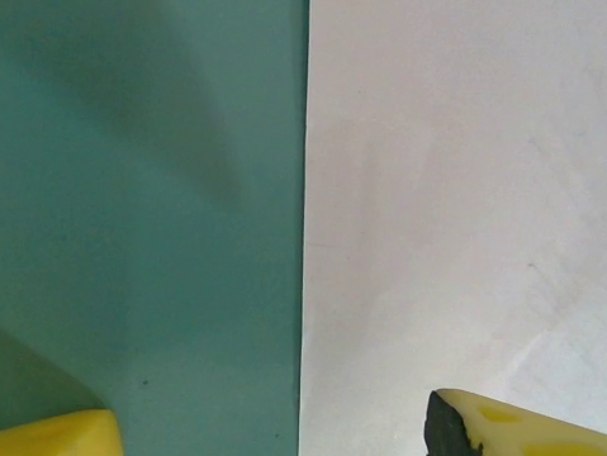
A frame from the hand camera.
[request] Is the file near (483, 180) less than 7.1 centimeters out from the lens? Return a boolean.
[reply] false
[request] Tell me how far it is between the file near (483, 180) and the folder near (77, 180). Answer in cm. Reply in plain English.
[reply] About 8.0 centimeters, straight-line.
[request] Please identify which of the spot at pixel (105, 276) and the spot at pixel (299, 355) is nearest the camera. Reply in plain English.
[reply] Going with the spot at pixel (105, 276).
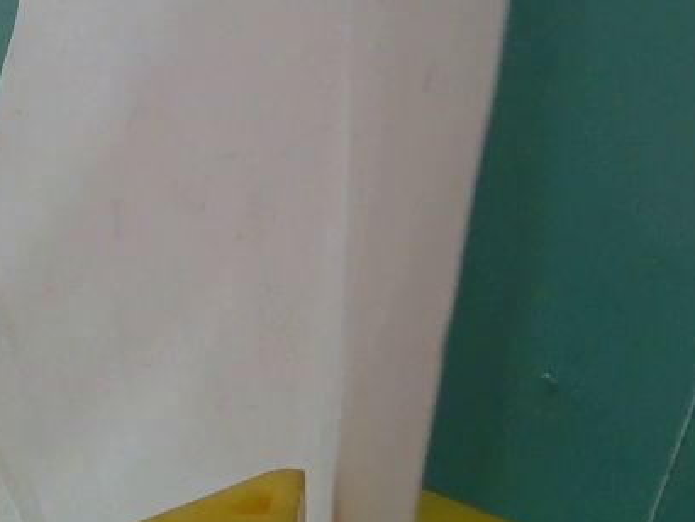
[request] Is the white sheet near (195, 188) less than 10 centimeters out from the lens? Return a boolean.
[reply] false
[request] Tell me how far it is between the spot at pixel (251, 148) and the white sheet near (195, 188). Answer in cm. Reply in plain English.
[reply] About 1.7 centimeters, straight-line.
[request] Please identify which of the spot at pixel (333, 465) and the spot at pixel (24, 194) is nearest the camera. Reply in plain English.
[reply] Going with the spot at pixel (333, 465).
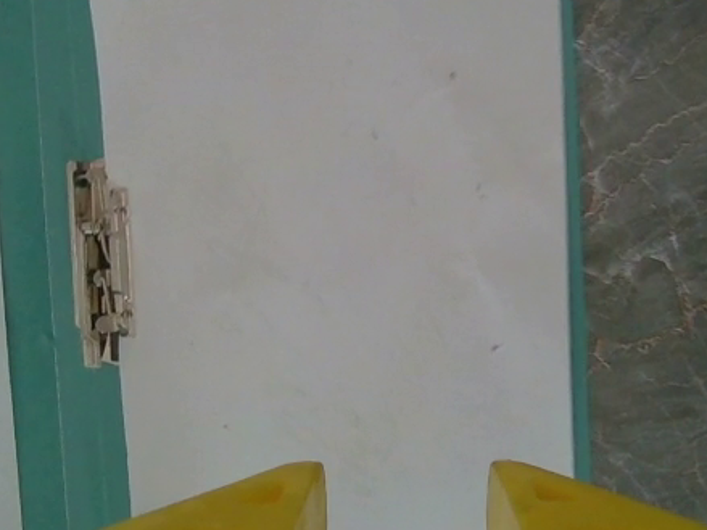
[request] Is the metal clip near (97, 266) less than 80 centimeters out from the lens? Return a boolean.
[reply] true
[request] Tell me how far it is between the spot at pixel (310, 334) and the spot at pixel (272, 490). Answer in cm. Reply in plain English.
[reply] About 18.0 centimeters, straight-line.
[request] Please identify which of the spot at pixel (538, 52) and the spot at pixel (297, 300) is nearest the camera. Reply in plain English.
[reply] Going with the spot at pixel (538, 52).
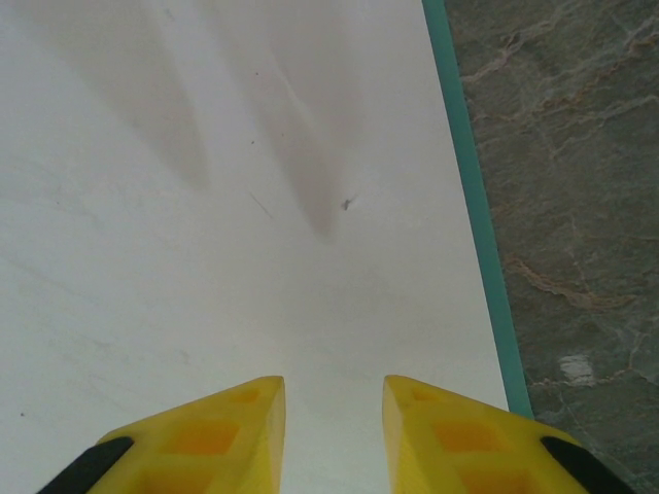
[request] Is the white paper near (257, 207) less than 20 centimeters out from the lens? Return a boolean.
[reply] true
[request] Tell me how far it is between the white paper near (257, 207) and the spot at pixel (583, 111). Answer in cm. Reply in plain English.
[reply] About 7.8 centimeters, straight-line.
